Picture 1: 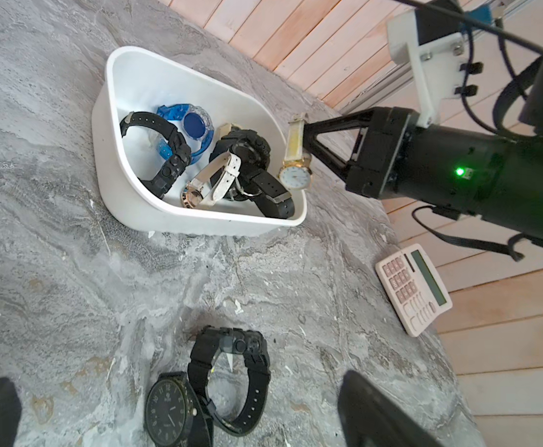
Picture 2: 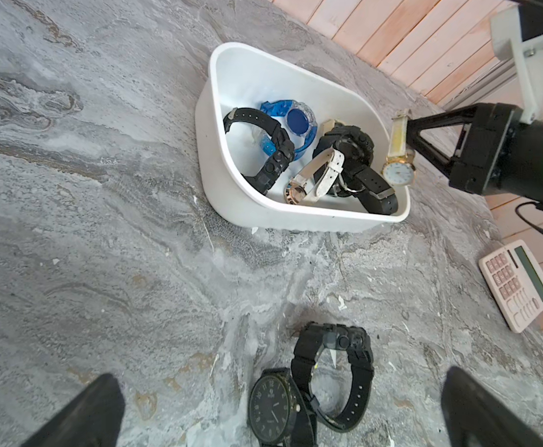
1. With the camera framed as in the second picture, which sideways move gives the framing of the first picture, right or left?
Right.
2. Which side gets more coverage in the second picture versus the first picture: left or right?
Left.
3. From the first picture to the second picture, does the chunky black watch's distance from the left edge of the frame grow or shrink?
Grow.
